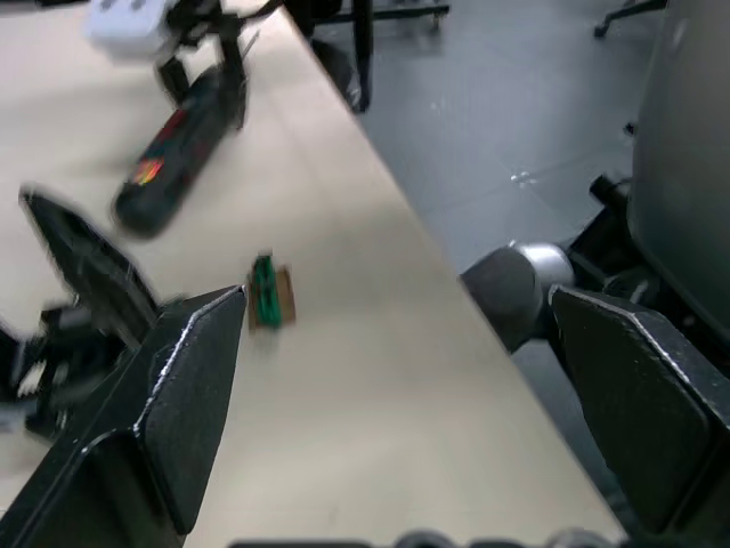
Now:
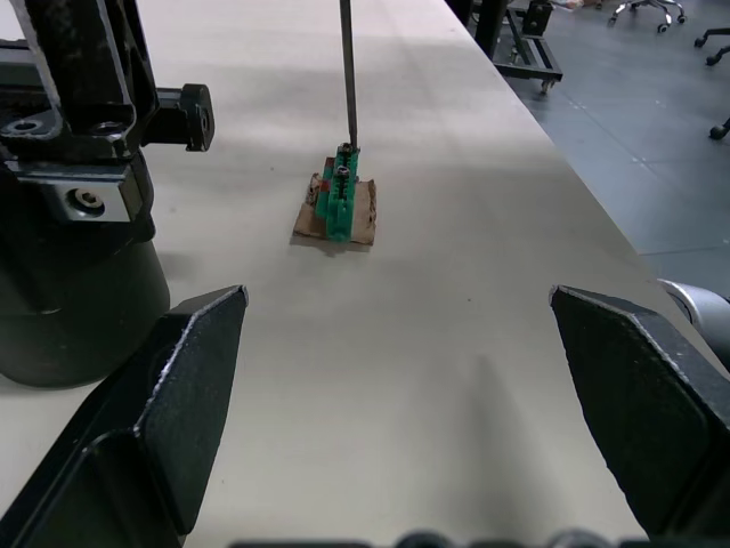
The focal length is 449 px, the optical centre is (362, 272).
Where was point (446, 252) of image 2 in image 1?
[341, 308]
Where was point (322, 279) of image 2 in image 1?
[270, 349]
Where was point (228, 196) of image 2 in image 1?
hidden
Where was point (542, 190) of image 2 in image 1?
[398, 238]
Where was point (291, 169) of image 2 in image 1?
[230, 270]
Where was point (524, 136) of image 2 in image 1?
[383, 190]
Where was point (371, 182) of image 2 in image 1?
[284, 268]
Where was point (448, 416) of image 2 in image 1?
[354, 413]
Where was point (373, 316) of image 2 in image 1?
[305, 366]
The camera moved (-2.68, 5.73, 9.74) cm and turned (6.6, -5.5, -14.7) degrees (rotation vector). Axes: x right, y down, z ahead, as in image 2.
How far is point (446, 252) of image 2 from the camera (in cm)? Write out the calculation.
Match in image 1: (341, 308)
Lens distortion: small
Corrected for the turn = (341, 308) rotated by (-6.6, 5.5, 14.7) degrees = (368, 359)
Parallax in y = 359 − 252 = 107 px
Pixels from centre = 359 − 272 = 87 px
Depth = (focal length × move down − pixels from centre × move ahead) / parallax = (449 × 5.73 − 87 × 9.74) / 107 = (2572.77 − 847.38) / 107 = 1725.39 / 107 = 16.1 cm
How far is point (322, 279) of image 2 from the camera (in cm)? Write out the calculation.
Match in image 1: (270, 349)
Lens distortion: small
Corrected for the turn = (270, 349) rotated by (-6.6, 5.5, 14.7) degrees = (289, 380)
Parallax in y = 380 − 279 = 101 px
Pixels from centre = 380 − 272 = 108 px
Depth = (focal length × move down − pixels from centre × move ahead) / parallax = (449 × 5.73 − 108 × 9.74) / 101 = (2572.77 − 1051.92) / 101 = 1520.85 / 101 = 15.1 cm
